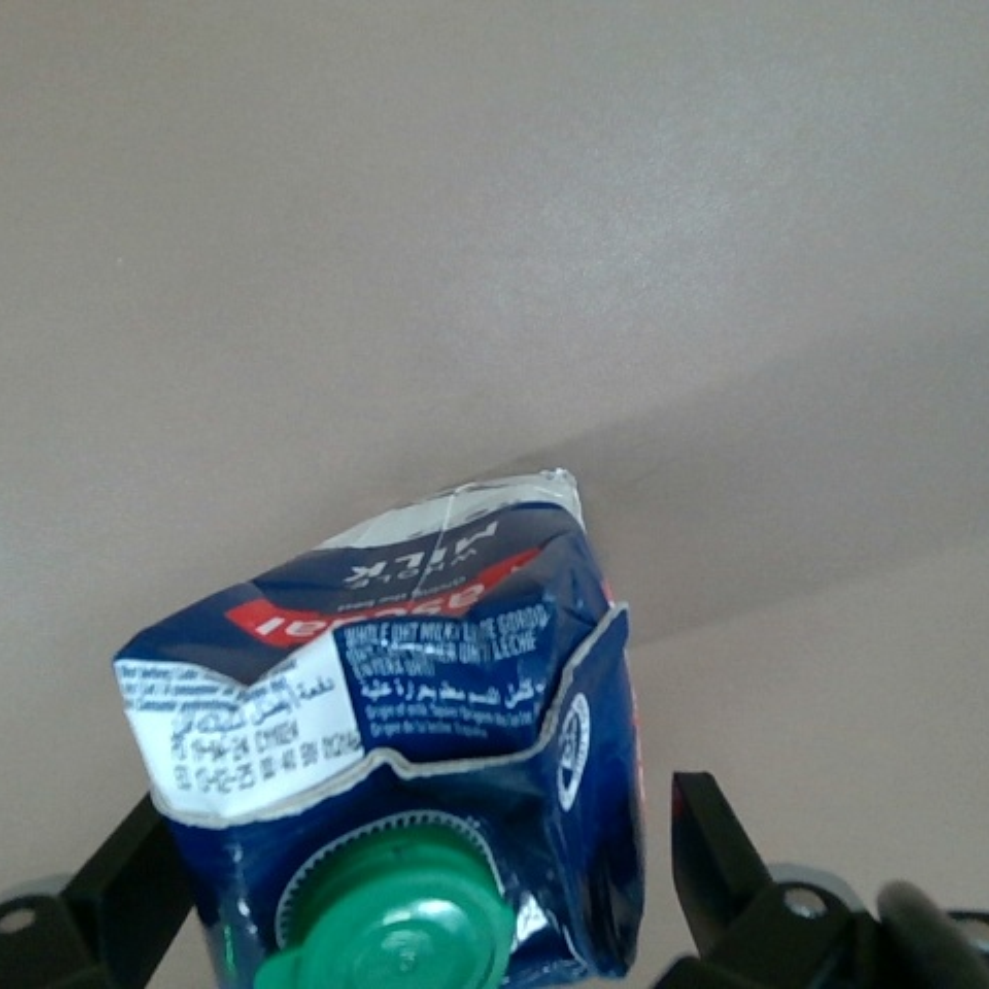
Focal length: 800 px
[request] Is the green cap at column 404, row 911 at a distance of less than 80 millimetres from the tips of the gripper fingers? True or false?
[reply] true
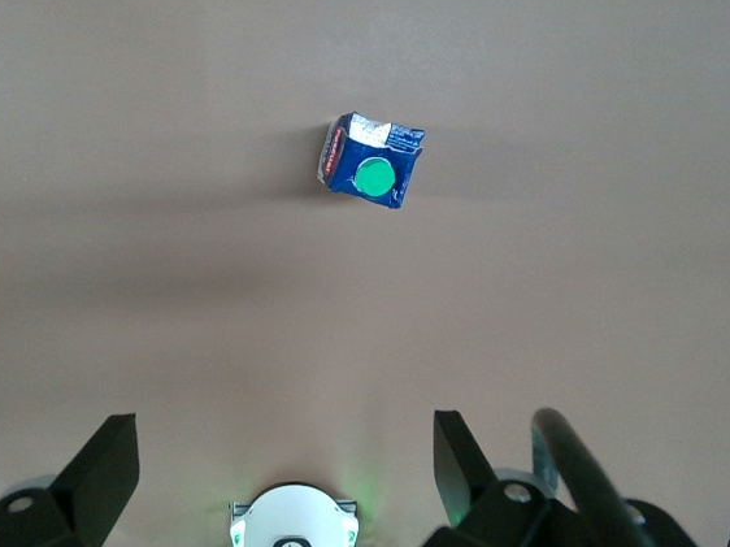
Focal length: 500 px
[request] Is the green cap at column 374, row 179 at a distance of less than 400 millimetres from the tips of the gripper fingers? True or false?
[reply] true
